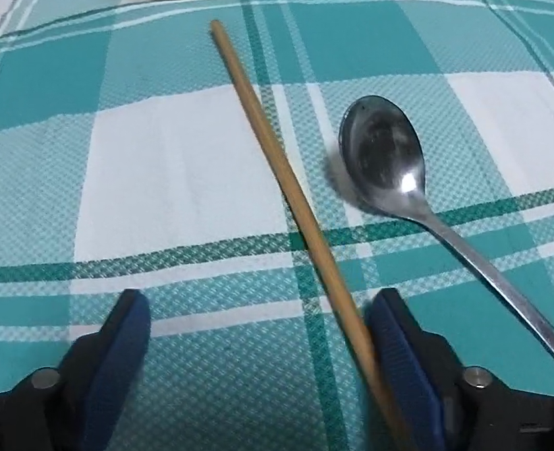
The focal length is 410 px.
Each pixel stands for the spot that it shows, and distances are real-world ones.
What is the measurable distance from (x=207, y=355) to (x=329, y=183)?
0.239ft

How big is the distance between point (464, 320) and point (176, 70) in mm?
158

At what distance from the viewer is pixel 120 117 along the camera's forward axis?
0.160 meters

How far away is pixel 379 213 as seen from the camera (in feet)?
0.456

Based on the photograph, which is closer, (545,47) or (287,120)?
(287,120)

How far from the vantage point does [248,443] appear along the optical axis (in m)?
0.100

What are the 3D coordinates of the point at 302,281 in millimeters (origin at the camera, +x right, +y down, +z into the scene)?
(8, 17, 125)

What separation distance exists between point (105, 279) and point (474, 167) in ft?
0.473

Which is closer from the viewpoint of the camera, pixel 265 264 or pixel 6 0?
pixel 265 264

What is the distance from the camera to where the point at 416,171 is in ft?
0.434

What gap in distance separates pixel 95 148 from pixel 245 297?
0.289 ft

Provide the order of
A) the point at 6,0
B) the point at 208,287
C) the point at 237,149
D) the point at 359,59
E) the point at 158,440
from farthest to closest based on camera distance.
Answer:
the point at 6,0 > the point at 359,59 > the point at 237,149 > the point at 208,287 > the point at 158,440

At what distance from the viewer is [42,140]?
0.504 feet

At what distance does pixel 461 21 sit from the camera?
0.675ft

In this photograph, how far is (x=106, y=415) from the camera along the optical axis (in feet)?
0.255

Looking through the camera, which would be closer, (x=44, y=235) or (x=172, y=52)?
(x=44, y=235)

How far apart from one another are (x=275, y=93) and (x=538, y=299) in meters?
0.134

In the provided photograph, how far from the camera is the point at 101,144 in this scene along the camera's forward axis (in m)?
0.152

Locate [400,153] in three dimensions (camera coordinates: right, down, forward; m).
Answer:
(0.041, -0.023, 0.129)

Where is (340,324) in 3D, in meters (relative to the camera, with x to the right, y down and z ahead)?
(0.019, 0.030, 0.118)

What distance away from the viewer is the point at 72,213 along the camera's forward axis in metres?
0.136

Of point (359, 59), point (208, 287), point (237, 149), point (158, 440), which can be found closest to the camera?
point (158, 440)
